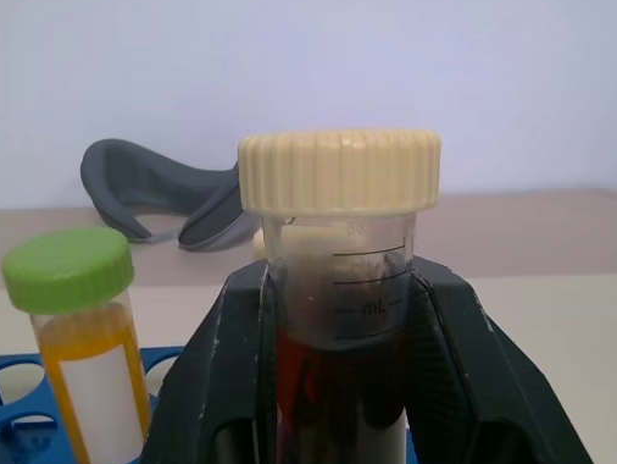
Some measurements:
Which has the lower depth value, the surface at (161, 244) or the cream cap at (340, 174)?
the cream cap at (340, 174)

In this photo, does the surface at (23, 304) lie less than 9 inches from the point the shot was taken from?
yes

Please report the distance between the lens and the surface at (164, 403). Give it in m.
approx. 0.059 metres

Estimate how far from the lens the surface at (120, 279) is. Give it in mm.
approx. 133 millimetres

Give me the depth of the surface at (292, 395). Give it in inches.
approx. 3.1 inches

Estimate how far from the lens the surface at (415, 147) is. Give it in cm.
approx. 7.2 centimetres

